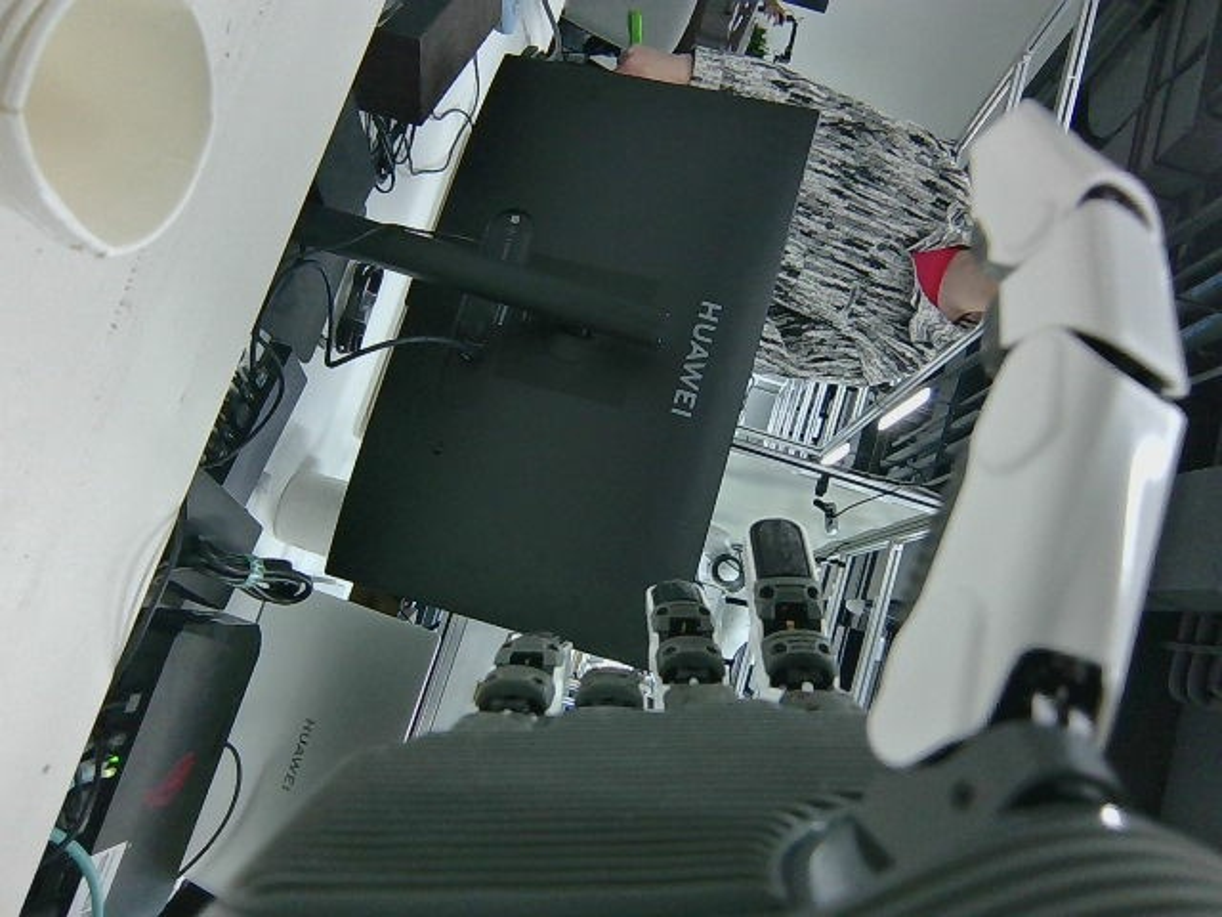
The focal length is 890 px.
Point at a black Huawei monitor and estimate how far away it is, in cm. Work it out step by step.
Position in the image: (537, 478)
Endpoints: (494, 622), (654, 85)
Size in the image = sqrt((654 - 494)**2 + (622 - 85)**2) = 560 px
True size ~ 52.0 cm
Distance from the camera = focal length * true size / size in the image = 890 * 52.0 / 560 = 82.6 cm
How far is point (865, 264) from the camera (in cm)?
162.4
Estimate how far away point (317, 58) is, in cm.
57.9
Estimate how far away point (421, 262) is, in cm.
70.8
